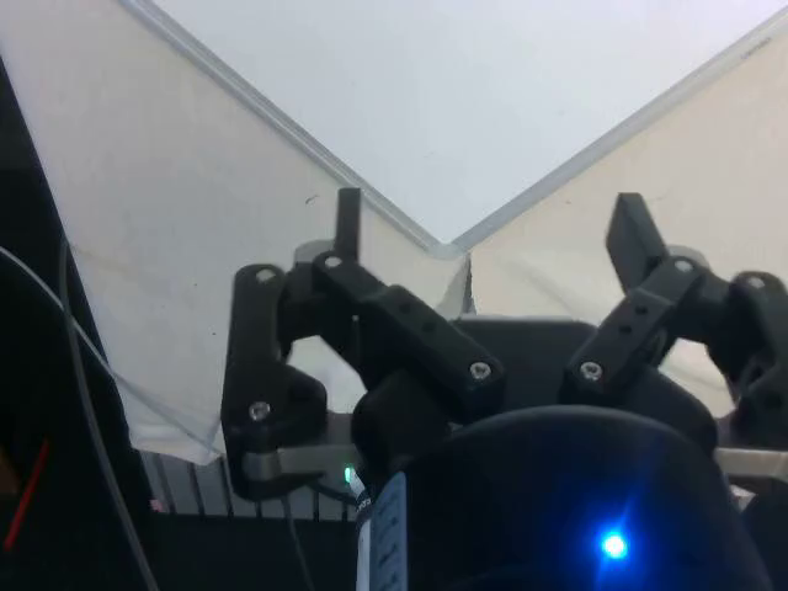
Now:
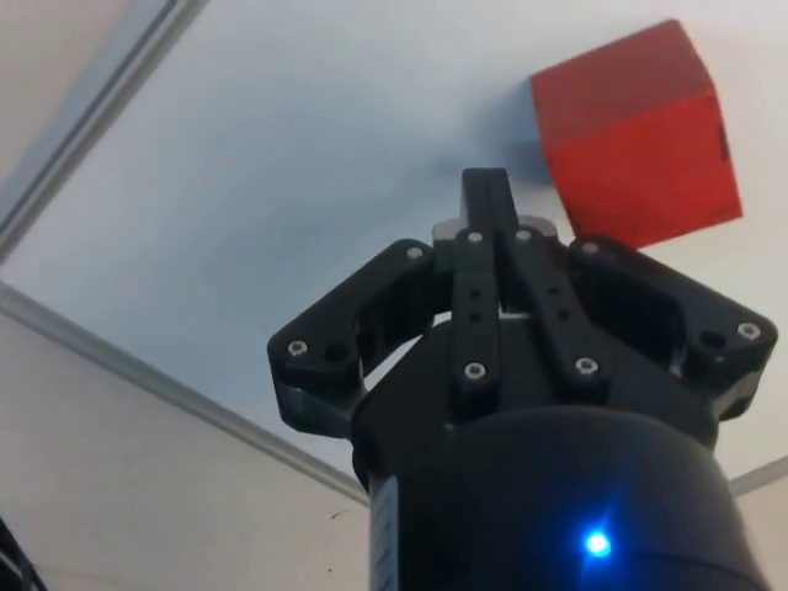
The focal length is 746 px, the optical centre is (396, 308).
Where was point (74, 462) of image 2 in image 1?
[98, 113]
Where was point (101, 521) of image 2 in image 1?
[115, 181]
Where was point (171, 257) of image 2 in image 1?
out of view
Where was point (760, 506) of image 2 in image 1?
[600, 185]
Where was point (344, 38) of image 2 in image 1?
out of view
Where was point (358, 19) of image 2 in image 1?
out of view
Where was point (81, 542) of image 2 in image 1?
[99, 205]
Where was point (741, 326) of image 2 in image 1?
out of view
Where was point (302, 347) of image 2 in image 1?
moved
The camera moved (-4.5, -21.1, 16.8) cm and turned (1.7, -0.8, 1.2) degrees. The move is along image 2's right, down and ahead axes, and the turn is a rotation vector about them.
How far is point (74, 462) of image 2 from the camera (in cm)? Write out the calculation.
Same point in image 1: (98, 113)
Lens distortion: small
Without the rotation = (98, 113) rotated by (-1.7, 0.8, -1.2) degrees = (108, 144)
Disparity in y = 144 - 462 = -318 px
Pixels from centre = 144 - 308 = -164 px
Depth = (focal length * move down - pixels from centre * move ahead) / disparity = (746 * (-21.1) - (-164) * 16.8) / (-318) = (-15740.6 - (-2755.2)) / (-318) = -12985.4 / (-318) = 40.8 cm
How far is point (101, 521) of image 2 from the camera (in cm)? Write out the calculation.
Same point in image 1: (115, 181)
Lens distortion: small
Without the rotation = (115, 181) rotated by (-1.7, 0.8, -1.2) degrees = (126, 210)
Disparity in y = 210 - 521 = -311 px
Pixels from centre = 210 - 308 = -98 px
Depth = (focal length * move down - pixels from centre * move ahead) / disparity = (746 * (-21.1) - (-98) * 16.8) / (-311) = (-15740.6 - (-1646.4)) / (-311) = -14094.2 / (-311) = 45.3 cm
